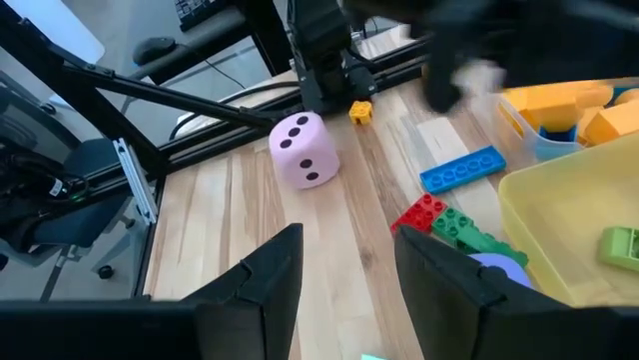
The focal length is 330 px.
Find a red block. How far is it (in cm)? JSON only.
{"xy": [422, 213], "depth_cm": 37.4}
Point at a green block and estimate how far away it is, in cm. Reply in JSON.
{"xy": [620, 238], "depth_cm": 29.2}
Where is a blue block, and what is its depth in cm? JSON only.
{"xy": [482, 163], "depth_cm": 39.3}
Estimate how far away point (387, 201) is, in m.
0.422
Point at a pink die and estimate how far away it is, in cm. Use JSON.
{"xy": [301, 141], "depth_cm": 42.4}
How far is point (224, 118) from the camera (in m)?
0.541
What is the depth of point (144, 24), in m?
0.965
